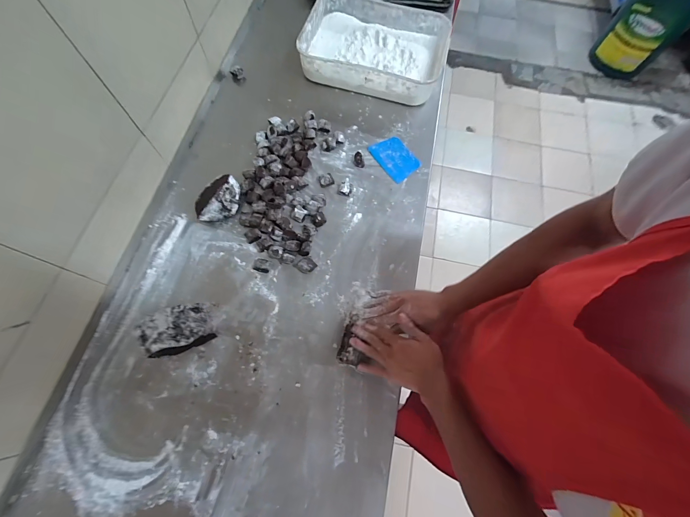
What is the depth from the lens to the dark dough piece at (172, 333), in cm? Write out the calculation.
Edge pixels: (138, 338), (212, 320)
Real span parallel to the image plane ≈ 14.6 cm
Apparent span = √((212 − 138)² + (338 − 320)²) = 76 px
Focal length ≈ 300 px
Distance = focal length × real span ÷ apparent span = 300 × 14.6 ÷ 76 = 57.6 cm
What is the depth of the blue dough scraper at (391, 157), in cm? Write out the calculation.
Edge pixels: (375, 143), (406, 179)
Real span parallel to the image plane ≈ 12.1 cm
Apparent span = √((406 − 375)² + (179 − 143)²) = 48 px
Distance = focal length × real span ÷ apparent span = 300 × 12.1 ÷ 48 = 75.6 cm
